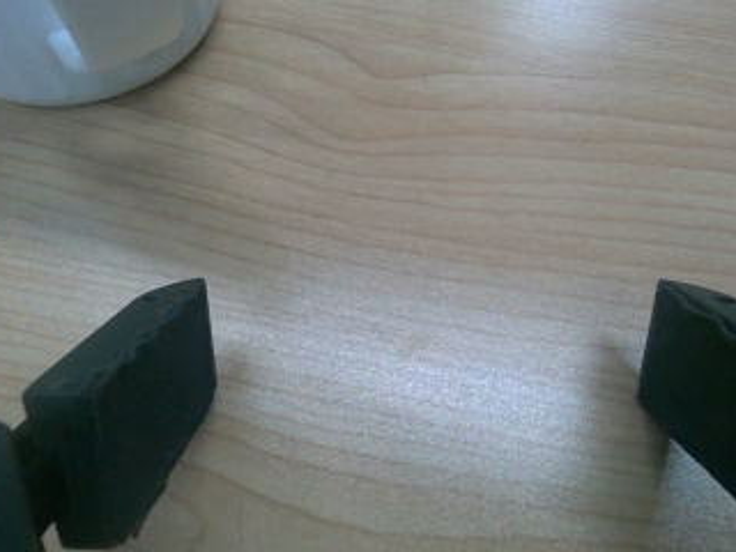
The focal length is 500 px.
Prompt: how much behind pixel (440, 447) is pixel (56, 171)
Reply in plain English.
Response: Subtracting the depth of pixel (440, 447) from that of pixel (56, 171) gives 33 mm.

Prompt: Depth reading at pixel (238, 332)? Reply in plain English.
Response: The distance between the lens and pixel (238, 332) is 108 mm.

Prompt: If you measured straight from pixel (238, 332) to pixel (472, 426) with a ruler, what would you get? Reply in plain English.
Response: Measured point to point, pixel (238, 332) and pixel (472, 426) are 52 mm apart.

Prompt: what depth is pixel (256, 500) at
Reply in plain English.
Response: The z-distance from the camera to pixel (256, 500) is 93 mm.

Prompt: Judging from the image, how far is pixel (256, 500) from pixel (295, 327)? Reply in plain English.
Response: From pixel (256, 500) to pixel (295, 327) it is 34 mm.

Prompt: Camera distance of pixel (472, 426)? Reply in plain English.
Response: The distance between the lens and pixel (472, 426) is 98 mm.

